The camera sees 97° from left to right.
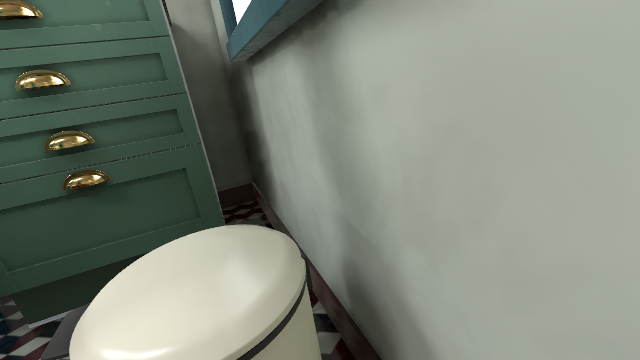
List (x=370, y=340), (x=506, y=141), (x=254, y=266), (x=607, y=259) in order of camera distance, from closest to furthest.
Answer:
1. (x=607, y=259)
2. (x=506, y=141)
3. (x=254, y=266)
4. (x=370, y=340)

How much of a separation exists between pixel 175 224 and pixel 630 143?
95.4 centimetres

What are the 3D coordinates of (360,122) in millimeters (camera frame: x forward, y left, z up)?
(346, -49, 70)

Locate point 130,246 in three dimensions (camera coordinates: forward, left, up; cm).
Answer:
(82.9, 55.5, -19.5)

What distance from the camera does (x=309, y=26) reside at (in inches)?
15.98

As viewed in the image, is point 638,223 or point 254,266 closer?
point 638,223

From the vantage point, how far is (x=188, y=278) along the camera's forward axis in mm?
291

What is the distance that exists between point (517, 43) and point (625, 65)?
0.169ft

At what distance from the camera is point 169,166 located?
2.678 feet

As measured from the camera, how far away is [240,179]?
4.925 ft

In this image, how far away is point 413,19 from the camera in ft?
0.749

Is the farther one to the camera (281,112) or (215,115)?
(215,115)

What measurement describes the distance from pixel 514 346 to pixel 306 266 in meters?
0.214

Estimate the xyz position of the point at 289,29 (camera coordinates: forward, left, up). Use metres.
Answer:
(0.479, 0.052, 0.255)

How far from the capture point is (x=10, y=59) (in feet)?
2.084

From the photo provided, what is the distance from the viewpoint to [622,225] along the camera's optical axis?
0.141m

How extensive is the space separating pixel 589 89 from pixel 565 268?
104mm

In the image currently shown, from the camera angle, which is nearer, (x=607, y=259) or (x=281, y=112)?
(x=607, y=259)

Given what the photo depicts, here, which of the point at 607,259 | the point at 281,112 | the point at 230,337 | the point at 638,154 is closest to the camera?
the point at 638,154

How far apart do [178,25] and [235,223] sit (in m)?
0.902

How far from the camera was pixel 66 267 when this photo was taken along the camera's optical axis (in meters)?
0.778

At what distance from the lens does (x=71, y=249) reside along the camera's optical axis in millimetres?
779

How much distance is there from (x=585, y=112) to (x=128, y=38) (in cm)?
89.3
